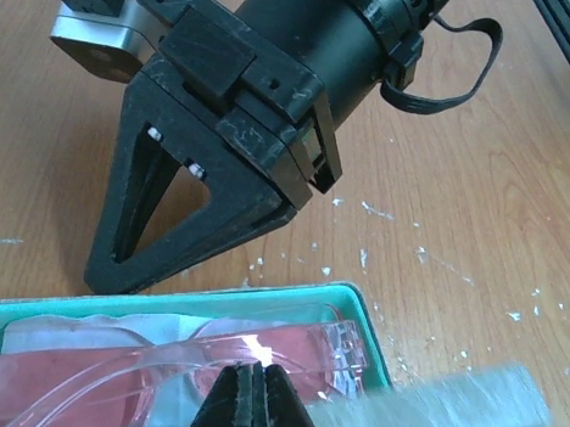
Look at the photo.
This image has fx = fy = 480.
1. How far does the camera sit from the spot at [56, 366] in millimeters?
~147 mm.
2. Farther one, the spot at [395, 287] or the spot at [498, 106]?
The spot at [498, 106].
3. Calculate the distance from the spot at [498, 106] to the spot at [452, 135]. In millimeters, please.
~77 mm.
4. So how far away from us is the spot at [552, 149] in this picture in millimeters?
~380 mm.
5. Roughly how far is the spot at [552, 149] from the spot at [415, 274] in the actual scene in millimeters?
~203 mm.
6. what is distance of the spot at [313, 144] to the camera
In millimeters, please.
~151 mm.
